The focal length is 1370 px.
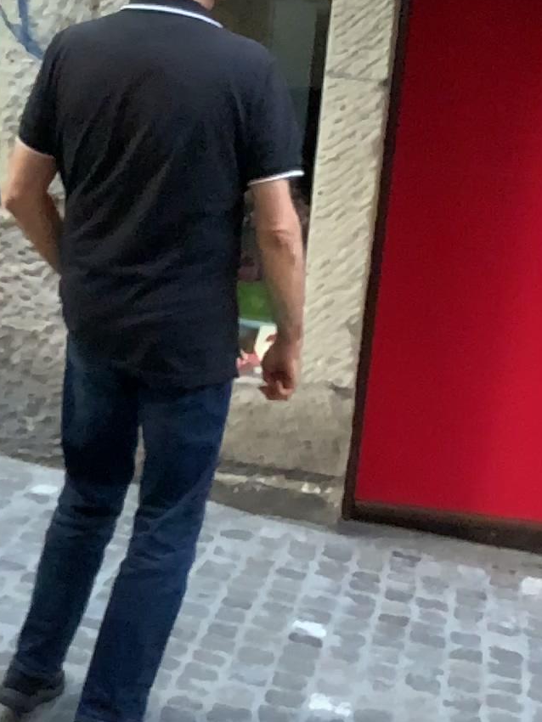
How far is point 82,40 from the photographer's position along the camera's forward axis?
2580mm

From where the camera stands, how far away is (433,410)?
15.6 ft

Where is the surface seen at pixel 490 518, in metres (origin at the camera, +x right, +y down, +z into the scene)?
(0.77, 0.55, 4.78)

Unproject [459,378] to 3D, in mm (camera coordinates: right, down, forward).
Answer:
(650, 61, 4742)

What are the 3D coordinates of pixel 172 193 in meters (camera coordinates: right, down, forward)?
(-0.18, -0.30, 2.53)

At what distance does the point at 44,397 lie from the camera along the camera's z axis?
4.76m

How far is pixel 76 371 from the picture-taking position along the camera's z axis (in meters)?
2.77

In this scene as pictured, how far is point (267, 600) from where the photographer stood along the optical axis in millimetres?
3858

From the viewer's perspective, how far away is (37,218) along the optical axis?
2744mm

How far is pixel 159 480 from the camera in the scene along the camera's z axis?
2.76m

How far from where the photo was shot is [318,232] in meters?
4.63

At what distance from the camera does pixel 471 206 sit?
184 inches

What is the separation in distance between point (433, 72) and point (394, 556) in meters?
1.61
